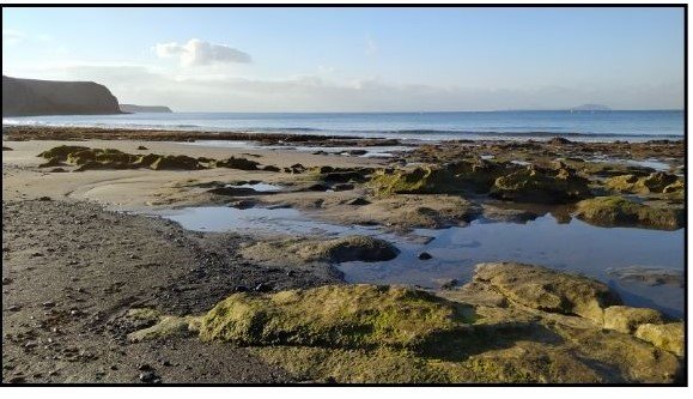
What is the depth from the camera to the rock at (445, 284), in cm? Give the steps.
Edge pixels: (434, 283), (460, 282)
Physical size parallel to the image plane ≈ 37.4 cm
Size in pixels = √((460 − 434)² + (283 − 282)²) = 26 px
Focal length ≈ 600 px
Distance from the camera = focal length × physical size ÷ size in pixels = 600 × 37.4 ÷ 26 = 863.1 cm
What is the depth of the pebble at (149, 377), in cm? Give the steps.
Edge pixels: (138, 378), (161, 378)
Physical size parallel to the image plane ≈ 20.5 cm
Size in pixels = 161 − 138 = 23 px
Distance from the camera = focal length × physical size ÷ size in pixels = 600 × 20.5 ÷ 23 = 534.8 cm
